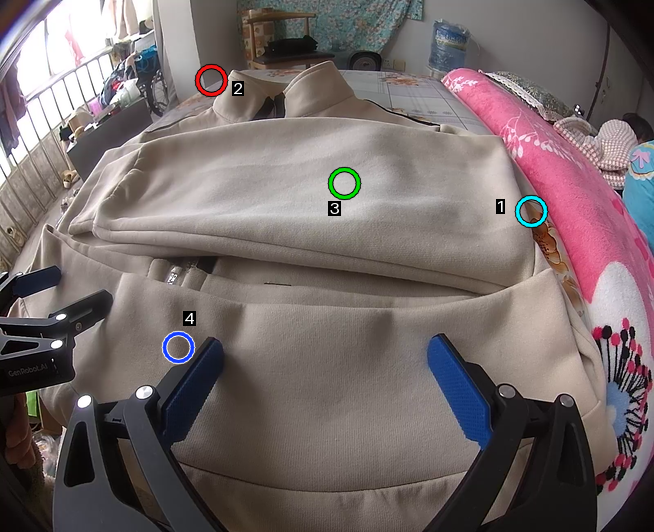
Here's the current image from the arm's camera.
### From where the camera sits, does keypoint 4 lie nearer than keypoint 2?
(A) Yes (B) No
(A)

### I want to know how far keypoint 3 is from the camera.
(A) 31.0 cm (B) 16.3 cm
(B)

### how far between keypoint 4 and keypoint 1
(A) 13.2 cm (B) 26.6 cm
(B)

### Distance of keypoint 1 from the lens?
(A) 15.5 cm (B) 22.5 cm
(A)

